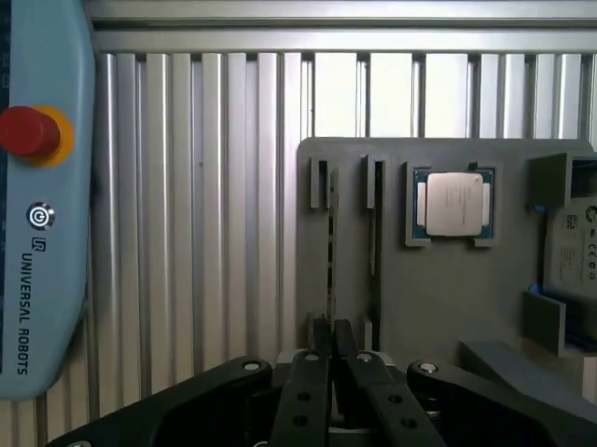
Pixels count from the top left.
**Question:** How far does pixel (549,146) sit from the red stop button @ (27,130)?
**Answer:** 33.5 cm

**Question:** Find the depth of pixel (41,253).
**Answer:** 22.9 cm

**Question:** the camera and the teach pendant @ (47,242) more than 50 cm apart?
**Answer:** nope

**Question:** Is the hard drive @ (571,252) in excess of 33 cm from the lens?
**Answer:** nope

